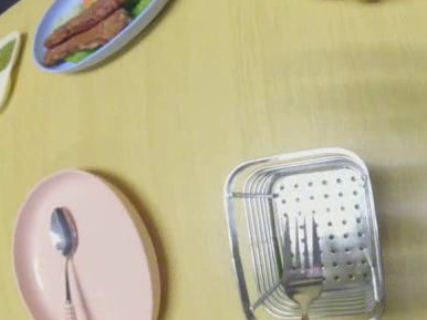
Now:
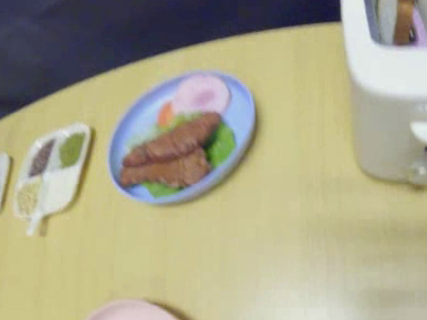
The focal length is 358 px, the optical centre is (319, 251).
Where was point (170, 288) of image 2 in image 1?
[98, 150]
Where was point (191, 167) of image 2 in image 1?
[111, 25]
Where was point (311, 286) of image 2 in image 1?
[249, 115]
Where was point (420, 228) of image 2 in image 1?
[377, 42]
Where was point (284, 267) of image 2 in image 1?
[217, 100]
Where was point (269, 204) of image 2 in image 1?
[197, 40]
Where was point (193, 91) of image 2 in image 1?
out of view
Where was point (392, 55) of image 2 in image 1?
out of view
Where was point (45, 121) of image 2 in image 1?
out of view
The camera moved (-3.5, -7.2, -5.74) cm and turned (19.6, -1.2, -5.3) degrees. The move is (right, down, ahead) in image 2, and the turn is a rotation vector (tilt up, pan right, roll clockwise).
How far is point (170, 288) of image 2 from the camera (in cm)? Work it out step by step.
Match in image 1: (98, 150)
Lens distortion: too large to triangulate
Estimated depth ≈ 36.5 cm
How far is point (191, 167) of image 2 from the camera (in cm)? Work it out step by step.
Match in image 1: (111, 25)
Lens distortion: too large to triangulate
Estimated depth ≈ 35.9 cm
